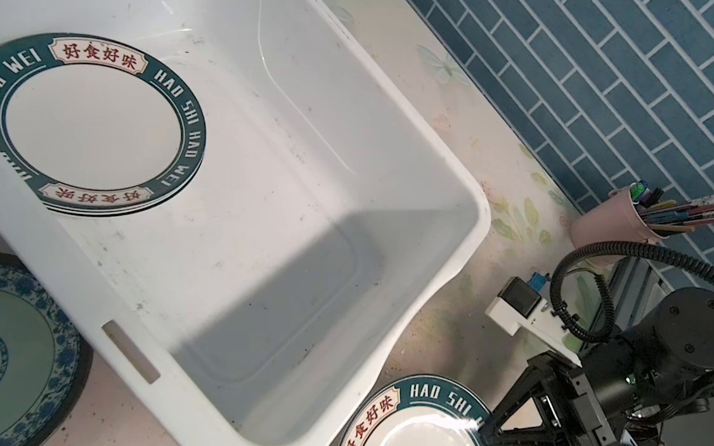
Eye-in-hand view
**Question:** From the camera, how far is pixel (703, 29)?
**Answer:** approx. 57.6 cm

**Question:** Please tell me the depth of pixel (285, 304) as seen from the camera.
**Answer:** approx. 43.0 cm

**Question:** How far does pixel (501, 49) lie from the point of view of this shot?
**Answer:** approx. 79.0 cm

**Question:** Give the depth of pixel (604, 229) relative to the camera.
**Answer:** approx. 65.1 cm

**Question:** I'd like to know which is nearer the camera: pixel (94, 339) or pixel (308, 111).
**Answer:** pixel (94, 339)

